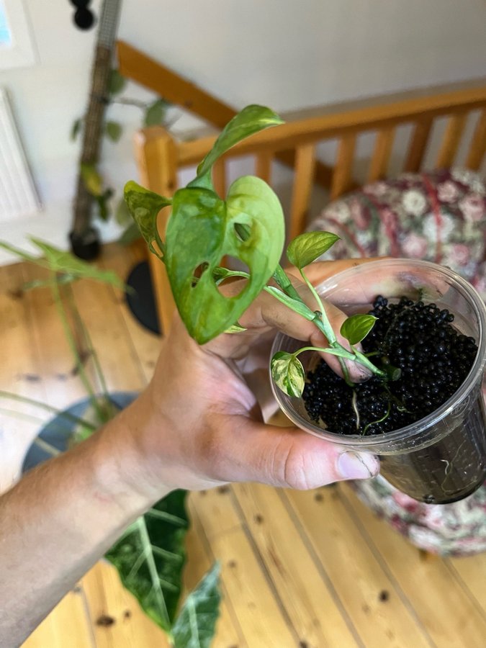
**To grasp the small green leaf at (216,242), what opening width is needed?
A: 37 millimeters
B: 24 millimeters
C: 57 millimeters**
C

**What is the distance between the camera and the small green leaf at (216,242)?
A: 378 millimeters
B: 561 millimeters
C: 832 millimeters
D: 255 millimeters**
A

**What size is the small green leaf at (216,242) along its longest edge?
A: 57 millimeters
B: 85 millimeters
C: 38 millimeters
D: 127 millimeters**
B

